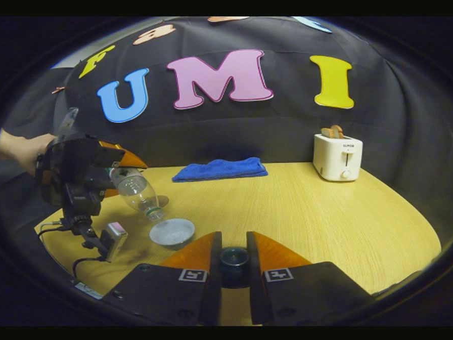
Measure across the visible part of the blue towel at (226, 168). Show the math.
True size ≈ 33.4 cm
Edges: (179, 172), (263, 165)
Size in pixels = √((263 − 179)² + (172 − 165)²) = 84 px
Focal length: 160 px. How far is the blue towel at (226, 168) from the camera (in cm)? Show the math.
Distance from the camera = focal length × true size / size in pixels = 160 × 33.4 / 84 = 63.6 cm
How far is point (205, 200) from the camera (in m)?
0.44
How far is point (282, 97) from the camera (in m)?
0.50
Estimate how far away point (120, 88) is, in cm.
50.0
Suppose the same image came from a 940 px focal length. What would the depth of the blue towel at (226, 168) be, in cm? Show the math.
Distance from the camera = focal length × true size / size in pixels = 940 × 33.4 / 84 = 373.8 cm
